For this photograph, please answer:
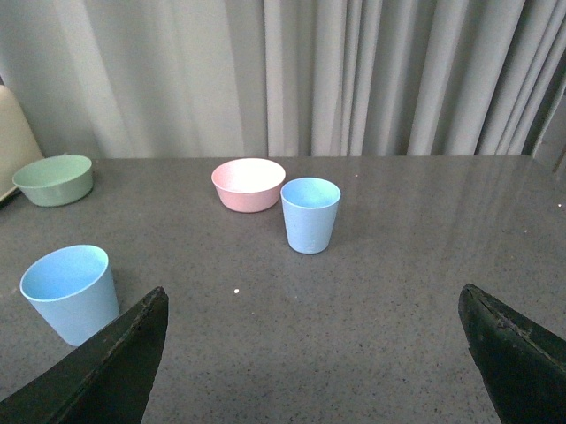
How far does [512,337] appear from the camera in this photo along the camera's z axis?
0.258 ft

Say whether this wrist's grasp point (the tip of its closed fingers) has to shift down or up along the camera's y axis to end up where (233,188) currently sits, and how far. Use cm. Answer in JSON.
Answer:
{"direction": "up", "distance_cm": 7.1}

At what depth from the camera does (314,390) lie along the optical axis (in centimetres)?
31.7

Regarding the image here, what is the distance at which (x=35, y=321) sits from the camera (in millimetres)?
384

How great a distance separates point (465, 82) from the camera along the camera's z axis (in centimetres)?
67.7

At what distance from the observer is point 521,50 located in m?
0.62

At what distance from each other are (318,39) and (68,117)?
53.3 cm

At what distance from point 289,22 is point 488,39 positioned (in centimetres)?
35.1

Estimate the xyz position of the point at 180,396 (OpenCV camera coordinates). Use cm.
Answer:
(-9.2, 16.1, 31.3)

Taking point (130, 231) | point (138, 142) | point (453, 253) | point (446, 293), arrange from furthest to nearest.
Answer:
point (138, 142), point (130, 231), point (453, 253), point (446, 293)

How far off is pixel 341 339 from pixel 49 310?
10.94 inches

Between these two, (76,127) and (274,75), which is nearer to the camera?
(274,75)

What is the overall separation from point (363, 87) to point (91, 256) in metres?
0.54

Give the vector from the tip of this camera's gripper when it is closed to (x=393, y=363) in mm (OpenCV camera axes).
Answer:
(99, 121, 239)

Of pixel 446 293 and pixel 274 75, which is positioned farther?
pixel 274 75

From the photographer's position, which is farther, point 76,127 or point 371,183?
point 76,127

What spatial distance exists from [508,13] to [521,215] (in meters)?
0.33

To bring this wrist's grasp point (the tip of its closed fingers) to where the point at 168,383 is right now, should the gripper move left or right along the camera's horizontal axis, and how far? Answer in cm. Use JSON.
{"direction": "left", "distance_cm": 11.4}

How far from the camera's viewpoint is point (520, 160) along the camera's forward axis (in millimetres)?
734

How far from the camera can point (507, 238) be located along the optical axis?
50.9 cm

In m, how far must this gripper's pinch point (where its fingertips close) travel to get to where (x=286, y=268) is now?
0.36

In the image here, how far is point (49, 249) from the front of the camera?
1.602ft

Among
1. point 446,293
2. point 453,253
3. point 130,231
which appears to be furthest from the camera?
point 130,231

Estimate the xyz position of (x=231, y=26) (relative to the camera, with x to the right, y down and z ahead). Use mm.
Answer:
(-89, -325, 596)

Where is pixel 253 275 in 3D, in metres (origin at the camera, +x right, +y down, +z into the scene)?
(-0.038, 0.074, 0.445)

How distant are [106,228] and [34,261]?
0.332ft

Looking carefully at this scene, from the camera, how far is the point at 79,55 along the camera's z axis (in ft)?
2.06
